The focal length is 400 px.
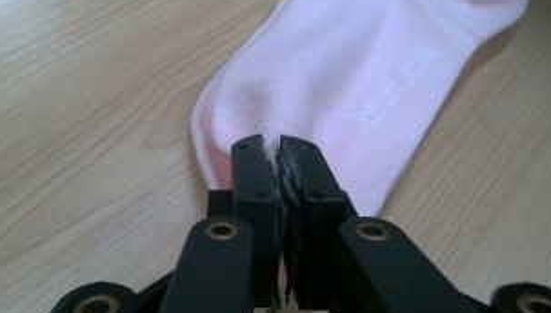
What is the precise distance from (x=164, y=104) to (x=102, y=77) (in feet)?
0.083

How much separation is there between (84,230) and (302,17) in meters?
0.117

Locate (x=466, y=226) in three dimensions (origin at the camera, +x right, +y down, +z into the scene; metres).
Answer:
(0.065, 0.024, 0.142)

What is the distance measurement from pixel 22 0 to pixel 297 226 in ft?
0.477

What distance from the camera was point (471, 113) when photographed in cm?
17.2

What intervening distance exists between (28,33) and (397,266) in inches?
5.88

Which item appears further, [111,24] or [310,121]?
[111,24]

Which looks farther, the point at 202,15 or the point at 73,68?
the point at 202,15

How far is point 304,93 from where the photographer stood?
0.398 feet

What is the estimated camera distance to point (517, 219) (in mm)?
150

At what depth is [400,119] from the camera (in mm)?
143

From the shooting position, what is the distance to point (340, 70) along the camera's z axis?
5.71 inches

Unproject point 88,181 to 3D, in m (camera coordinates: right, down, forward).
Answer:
(-0.058, 0.008, 0.116)

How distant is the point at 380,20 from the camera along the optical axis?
17.3cm

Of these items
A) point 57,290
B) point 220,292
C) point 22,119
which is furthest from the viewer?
point 22,119

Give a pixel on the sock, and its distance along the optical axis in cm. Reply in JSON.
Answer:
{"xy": [366, 55], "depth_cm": 15.9}

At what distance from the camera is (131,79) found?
140 mm

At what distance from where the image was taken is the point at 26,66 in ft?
0.432
